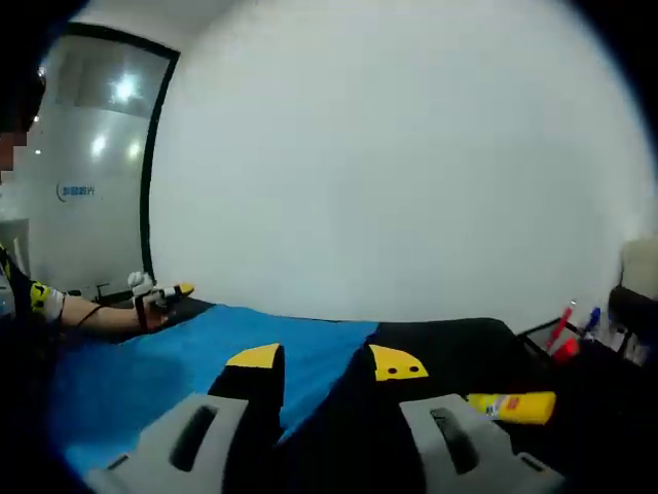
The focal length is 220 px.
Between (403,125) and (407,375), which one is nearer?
(407,375)

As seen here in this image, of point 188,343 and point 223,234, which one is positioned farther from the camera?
point 223,234

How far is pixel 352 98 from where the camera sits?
1.474 ft

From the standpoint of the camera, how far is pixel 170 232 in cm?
77.5

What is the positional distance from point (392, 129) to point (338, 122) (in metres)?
0.132

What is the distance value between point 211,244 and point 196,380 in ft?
1.670

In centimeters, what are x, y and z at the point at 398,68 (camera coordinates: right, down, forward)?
(18.0, -45.4, 39.2)

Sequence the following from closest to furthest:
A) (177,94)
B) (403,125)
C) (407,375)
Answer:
(407,375) → (403,125) → (177,94)

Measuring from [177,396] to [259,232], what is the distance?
18.31 inches

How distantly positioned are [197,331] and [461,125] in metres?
0.778

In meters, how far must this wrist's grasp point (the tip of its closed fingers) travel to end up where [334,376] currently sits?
0.207

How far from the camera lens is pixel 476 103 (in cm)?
33.7

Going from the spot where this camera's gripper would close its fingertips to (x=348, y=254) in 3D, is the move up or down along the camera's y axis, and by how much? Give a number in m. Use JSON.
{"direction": "up", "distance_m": 0.037}

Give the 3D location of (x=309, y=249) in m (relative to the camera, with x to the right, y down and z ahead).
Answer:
(-0.044, 0.006, 0.535)

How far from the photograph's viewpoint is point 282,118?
525 mm

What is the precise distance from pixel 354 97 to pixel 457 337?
1.914ft

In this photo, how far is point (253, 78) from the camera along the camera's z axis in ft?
1.807

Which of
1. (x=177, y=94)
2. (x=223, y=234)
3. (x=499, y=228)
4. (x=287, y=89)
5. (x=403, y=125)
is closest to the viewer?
(x=499, y=228)

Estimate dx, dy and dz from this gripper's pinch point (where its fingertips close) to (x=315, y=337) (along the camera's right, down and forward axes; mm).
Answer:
(-37, 125, 281)

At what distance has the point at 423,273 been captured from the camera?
17.37 inches

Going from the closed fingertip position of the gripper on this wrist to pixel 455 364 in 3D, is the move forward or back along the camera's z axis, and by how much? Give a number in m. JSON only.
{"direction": "forward", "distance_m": 0.127}

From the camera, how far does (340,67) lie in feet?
1.462

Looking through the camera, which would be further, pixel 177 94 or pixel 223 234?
pixel 177 94

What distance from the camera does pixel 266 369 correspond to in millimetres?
77

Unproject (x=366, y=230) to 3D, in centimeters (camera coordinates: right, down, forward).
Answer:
(8.6, -3.8, 47.8)

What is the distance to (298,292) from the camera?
56.2 cm

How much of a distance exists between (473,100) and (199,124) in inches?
36.52
